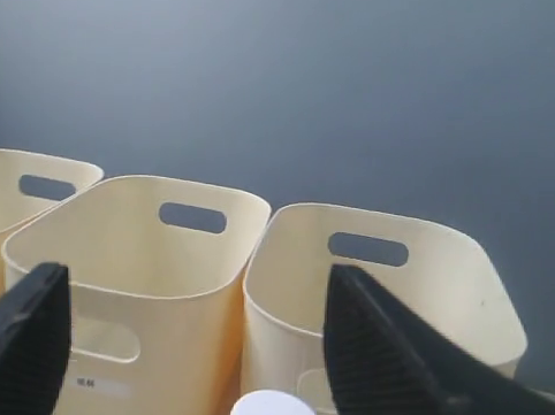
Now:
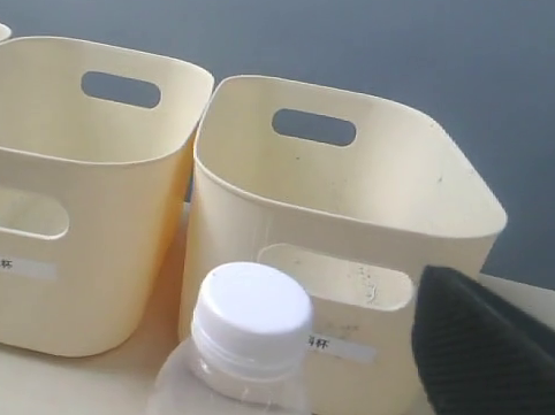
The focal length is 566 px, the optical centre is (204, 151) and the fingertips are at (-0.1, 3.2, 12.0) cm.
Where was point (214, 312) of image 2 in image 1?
out of view
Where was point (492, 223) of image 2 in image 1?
[515, 348]
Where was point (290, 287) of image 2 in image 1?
[303, 413]
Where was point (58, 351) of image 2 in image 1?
out of view
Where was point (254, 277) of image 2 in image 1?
[275, 403]
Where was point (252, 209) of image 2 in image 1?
[291, 340]
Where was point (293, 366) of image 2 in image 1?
out of view
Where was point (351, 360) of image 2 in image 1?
out of view
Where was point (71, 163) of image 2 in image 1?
[141, 298]
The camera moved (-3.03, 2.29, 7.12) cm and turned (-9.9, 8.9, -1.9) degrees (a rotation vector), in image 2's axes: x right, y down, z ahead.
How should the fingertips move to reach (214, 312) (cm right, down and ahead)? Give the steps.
Match in image 1: out of view, so can't triangulate
Depth ≈ 18.3 cm
Right of the camera = (x − centre x) × depth / focal length = (214 − 204) × 18.3 / 566 = 0.3 cm
Down from the camera = (y − centre y) × depth / focal length = (312 − 151) × 18.3 / 566 = 5.2 cm
Offset = (right, down, depth) − fingertips = (0.3, 5.2, 18.3) − (-0.1, 3.2, 12.0) = (0.4, 2.0, 6.3) cm
If I closed now, would that point be between the fingertips? no
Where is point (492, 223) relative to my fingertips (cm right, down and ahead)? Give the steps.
Match in image 1: (515, 348)
Lens distortion: small
With the camera's turn undone = (515, 348) rotated by (9.9, -8.9, 1.9) degrees = (394, 242)
Disparity in x = 394 − 492 = -98 px
Pixels from centre = 394 − 204 = 190 px
Depth = (focal length × move right − pixels from centre × move ahead) / disparity = (566 × (-3.03) − 190 × 7.12) / (-98) = (-1714.98 − 1352.8) / (-98) = -3067.78 / (-98) = 31.3 cm
Right of the camera ≈ 15.8 cm
Down from the camera ≈ 3.9 cm
Offset = (right, down, depth) − fingertips = (15.8, 3.9, 31.3) − (-0.1, 3.2, 12.0) = (15.9, 0.7, 19.3) cm
If I closed now, would that point be between the fingertips? no
